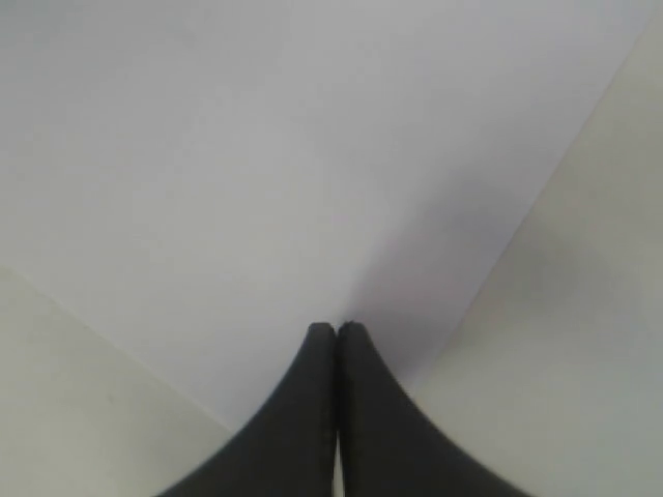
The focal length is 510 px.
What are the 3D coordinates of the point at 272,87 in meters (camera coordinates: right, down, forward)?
(-0.017, -0.041, 0.151)

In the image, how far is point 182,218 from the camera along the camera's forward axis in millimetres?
141

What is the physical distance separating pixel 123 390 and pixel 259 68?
9.7 cm

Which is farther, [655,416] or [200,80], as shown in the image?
[200,80]

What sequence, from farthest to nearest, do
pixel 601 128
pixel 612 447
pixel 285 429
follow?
pixel 601 128 → pixel 612 447 → pixel 285 429

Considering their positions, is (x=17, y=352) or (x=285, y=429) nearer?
(x=285, y=429)

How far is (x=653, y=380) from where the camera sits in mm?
125

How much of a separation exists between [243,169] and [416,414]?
87 millimetres

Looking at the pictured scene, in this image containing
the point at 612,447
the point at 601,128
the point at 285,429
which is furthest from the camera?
the point at 601,128

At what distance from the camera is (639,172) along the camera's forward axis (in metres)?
0.14

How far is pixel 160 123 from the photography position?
0.15 metres

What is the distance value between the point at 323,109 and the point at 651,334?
0.341 feet

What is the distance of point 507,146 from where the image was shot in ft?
0.47

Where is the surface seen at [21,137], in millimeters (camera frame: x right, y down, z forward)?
(-90, -26, 150)

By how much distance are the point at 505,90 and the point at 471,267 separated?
0.05 metres

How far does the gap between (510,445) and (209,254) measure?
89 millimetres

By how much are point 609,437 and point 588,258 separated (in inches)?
1.71

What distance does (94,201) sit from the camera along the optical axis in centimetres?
14.4

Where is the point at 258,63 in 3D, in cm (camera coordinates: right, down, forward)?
(-2.1, -4.8, 15.3)

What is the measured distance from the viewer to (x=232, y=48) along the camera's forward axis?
6.10 inches

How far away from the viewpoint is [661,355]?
12.7 cm

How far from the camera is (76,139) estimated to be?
149mm

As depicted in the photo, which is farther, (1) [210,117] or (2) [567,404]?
(1) [210,117]
